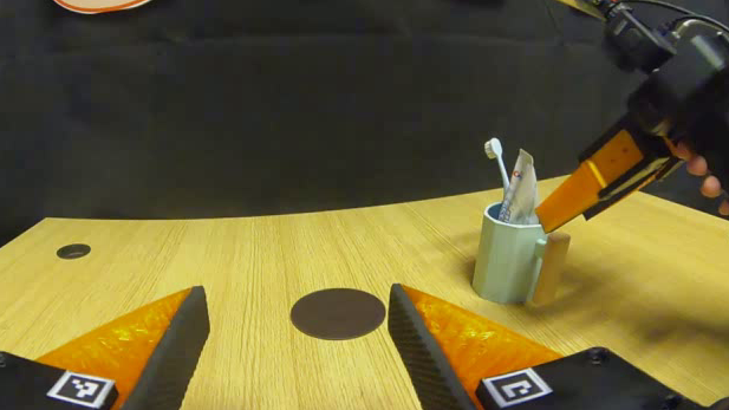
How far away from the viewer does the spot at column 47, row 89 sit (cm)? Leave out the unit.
42.8
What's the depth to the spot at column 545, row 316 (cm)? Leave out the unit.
37.2
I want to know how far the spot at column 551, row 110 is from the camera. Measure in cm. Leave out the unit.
67.5
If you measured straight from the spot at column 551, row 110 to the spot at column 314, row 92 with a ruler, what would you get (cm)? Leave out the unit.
47.4
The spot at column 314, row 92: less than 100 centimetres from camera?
yes
